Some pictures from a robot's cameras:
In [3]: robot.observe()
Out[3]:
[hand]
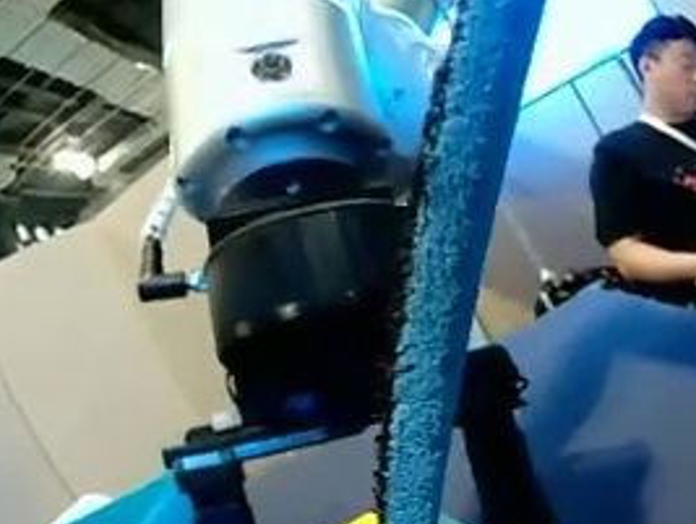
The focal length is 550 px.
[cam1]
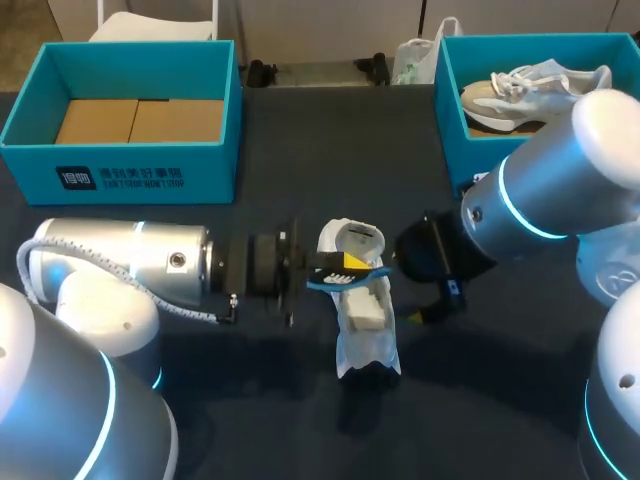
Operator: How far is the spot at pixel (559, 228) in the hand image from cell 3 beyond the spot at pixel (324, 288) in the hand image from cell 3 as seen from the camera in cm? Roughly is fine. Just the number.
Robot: 185
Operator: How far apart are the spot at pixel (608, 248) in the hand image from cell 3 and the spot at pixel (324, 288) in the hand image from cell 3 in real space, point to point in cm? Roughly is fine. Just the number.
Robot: 131
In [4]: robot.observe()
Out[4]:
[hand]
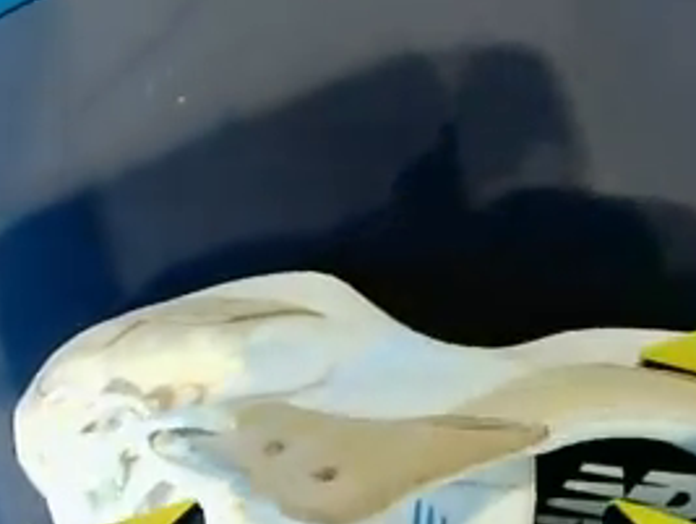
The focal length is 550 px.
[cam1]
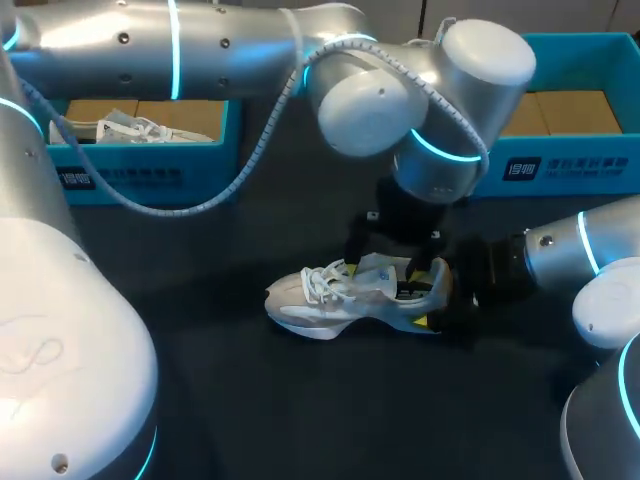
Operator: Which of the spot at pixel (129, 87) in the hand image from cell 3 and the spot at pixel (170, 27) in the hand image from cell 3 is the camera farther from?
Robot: spot at pixel (129, 87) in the hand image from cell 3
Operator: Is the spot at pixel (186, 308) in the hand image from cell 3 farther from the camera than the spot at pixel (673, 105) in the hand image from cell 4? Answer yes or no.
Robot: Yes
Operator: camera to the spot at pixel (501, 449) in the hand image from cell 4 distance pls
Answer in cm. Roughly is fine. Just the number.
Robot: 8
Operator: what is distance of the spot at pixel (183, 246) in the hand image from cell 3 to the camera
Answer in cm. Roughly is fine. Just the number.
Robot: 255
